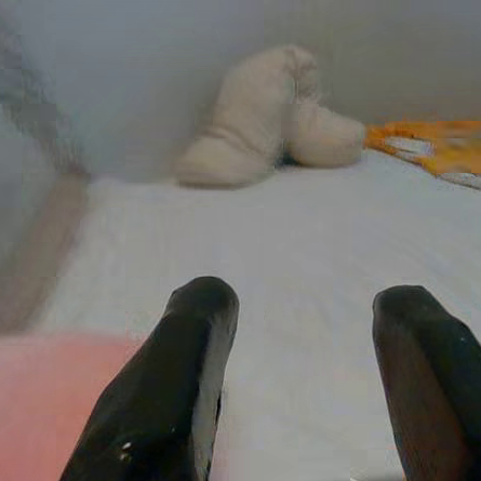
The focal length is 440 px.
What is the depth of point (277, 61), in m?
1.003
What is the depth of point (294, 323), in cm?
50.8
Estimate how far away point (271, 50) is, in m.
1.021
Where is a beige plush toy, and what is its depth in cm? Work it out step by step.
Location: (269, 114)
Edge pixels: (251, 57), (273, 168)
Apparent size = sqrt((273 - 251)**2 + (168 - 57)**2) = 113 px
True size ~ 26.1 cm
Distance from the camera = focal length * true size / apparent size = 440 * 26.1 / 113 = 101.6 cm
